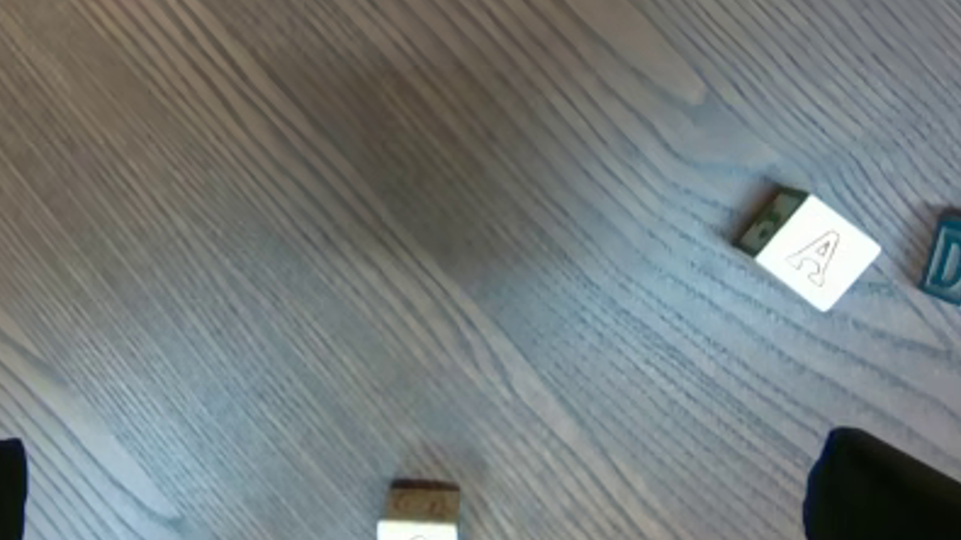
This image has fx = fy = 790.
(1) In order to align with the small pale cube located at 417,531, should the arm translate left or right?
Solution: right
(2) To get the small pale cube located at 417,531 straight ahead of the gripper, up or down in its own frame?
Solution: down
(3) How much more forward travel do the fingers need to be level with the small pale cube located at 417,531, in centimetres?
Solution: 14.4
